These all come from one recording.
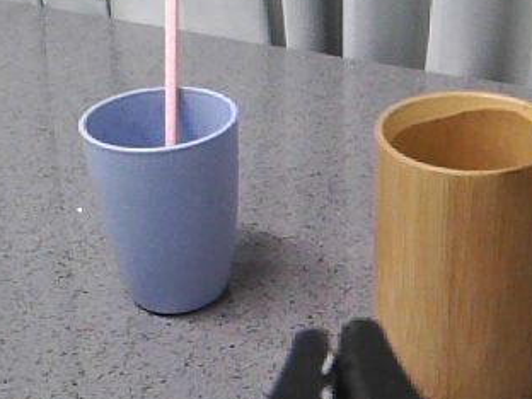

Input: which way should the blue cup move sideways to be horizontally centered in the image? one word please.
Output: Right
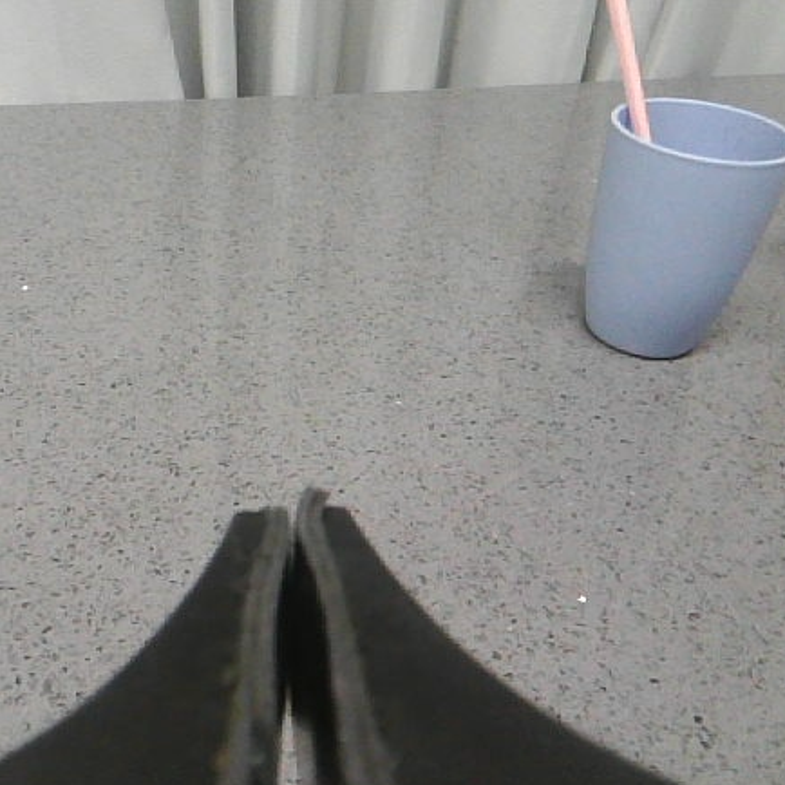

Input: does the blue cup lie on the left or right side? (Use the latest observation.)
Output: Right
